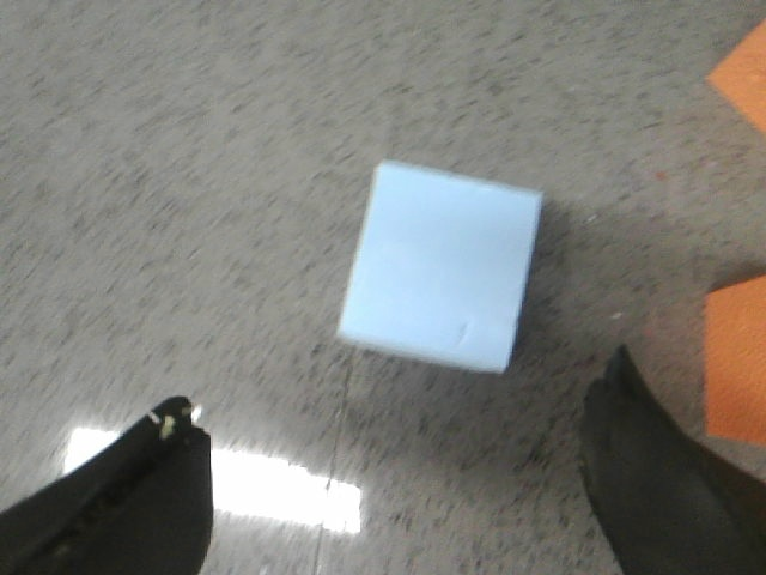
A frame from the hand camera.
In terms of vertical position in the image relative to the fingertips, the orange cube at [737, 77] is further up.
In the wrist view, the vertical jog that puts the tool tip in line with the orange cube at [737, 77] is 2.4 inches up.
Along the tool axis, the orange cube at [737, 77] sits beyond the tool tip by 7.0 inches.
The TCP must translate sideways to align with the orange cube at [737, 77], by 6.0 inches to the right.
